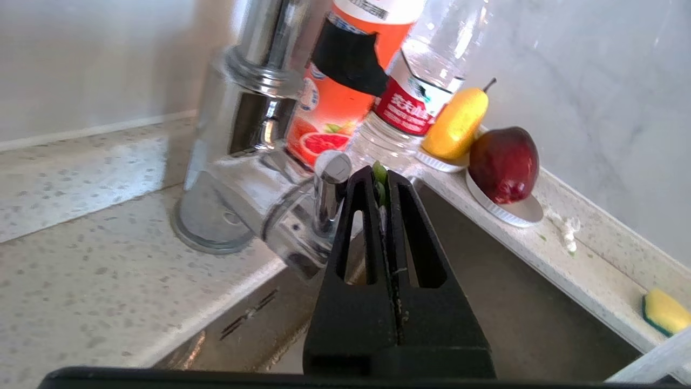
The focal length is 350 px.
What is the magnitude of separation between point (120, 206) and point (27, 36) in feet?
0.337

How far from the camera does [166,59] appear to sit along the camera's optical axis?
7.89 inches

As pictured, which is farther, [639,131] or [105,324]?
[639,131]

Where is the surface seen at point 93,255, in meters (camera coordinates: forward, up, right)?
(0.190, -0.034, -0.140)

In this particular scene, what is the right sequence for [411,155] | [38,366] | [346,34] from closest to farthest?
[38,366]
[346,34]
[411,155]

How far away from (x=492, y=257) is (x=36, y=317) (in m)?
0.412

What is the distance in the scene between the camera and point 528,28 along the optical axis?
43.5cm

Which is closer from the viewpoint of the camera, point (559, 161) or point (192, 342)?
point (192, 342)

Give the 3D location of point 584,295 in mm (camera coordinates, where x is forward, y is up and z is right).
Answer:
(379, -112, 261)

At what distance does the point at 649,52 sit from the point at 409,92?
0.990 feet

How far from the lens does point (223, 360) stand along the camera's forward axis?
0.276 metres

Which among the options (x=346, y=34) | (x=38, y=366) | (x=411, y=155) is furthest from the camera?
(x=411, y=155)

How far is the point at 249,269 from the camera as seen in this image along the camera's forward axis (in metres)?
0.223

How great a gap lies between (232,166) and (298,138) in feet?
0.341

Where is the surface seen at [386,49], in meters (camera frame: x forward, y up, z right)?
(0.235, 0.097, 0.026)

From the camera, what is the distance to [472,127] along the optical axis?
43.8 centimetres

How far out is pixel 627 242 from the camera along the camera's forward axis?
0.435 metres

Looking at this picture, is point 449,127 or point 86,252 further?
point 449,127

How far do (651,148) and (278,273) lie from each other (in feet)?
1.469

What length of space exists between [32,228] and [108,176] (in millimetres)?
44

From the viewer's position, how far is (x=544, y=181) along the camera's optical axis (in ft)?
1.532

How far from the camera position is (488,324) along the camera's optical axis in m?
0.450

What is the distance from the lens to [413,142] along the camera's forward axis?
0.332m
